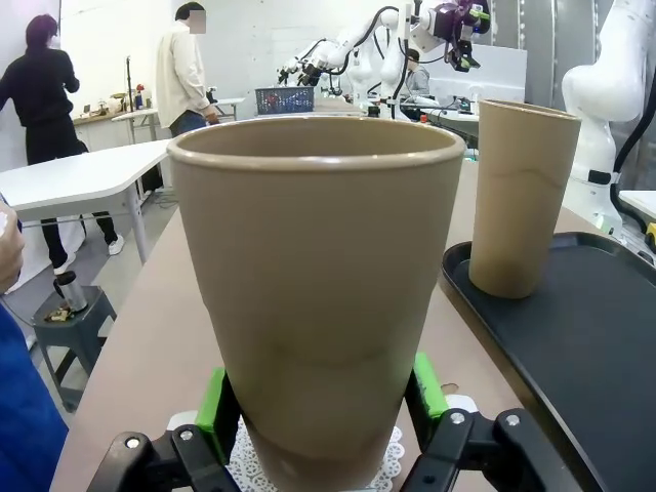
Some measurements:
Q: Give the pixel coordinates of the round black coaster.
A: not in frame
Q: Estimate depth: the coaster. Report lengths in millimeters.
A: 171
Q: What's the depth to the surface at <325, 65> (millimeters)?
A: 1820
